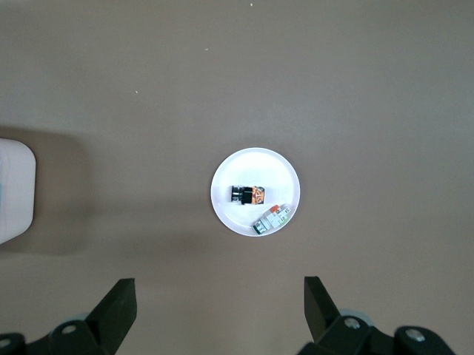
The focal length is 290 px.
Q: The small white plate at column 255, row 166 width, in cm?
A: roughly 18.6 centimeters
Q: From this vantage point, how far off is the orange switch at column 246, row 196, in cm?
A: Depth: 57.6 centimeters.
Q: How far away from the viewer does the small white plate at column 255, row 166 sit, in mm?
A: Depth: 600 millimeters.
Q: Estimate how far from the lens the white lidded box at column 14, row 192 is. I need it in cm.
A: Depth: 50.5 centimeters.
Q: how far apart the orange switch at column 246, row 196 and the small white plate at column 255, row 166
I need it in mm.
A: Around 68 millimeters.
